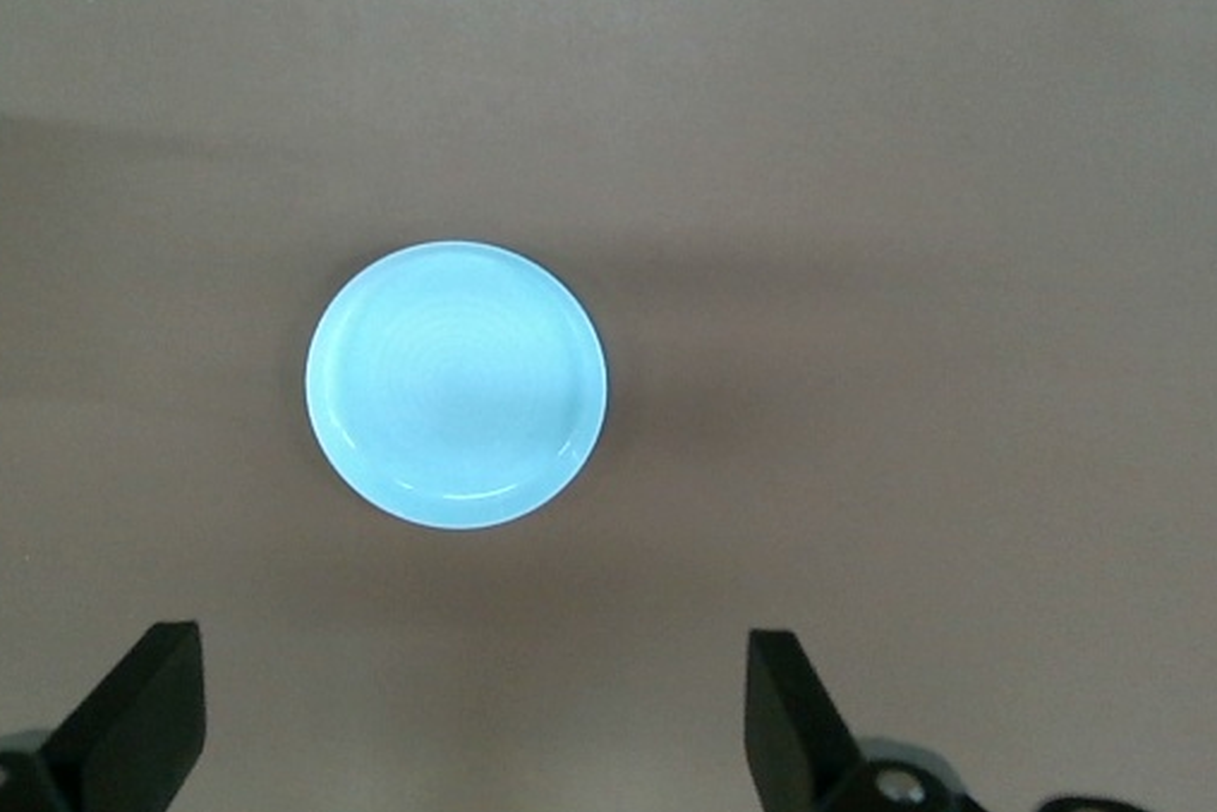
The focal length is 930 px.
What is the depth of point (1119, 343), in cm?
58.9
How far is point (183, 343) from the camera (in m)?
0.582
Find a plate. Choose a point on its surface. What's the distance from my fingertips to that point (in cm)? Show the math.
Where the fingertips would meet: pixel (484, 652), depth ≈ 16.4 cm
Plate: pixel (456, 372), depth ≈ 58.5 cm
Forward = object depth - fingertip depth = 58.5 - 16.4 = 42.1 cm
Right of the fingertips ≈ -4.5 cm
Down from the fingertips ≈ -2.4 cm
Total distance = √(forward² + right² + down²) = √(42.1² + (-4.5)² + (-2.4)²) = 42.4 cm
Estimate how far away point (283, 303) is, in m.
0.577
